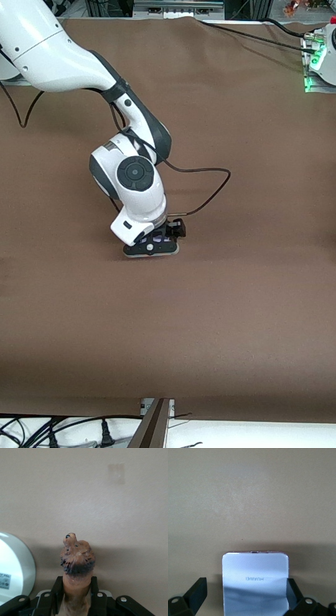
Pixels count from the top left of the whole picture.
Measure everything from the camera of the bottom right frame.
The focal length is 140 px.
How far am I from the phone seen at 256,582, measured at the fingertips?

17 millimeters

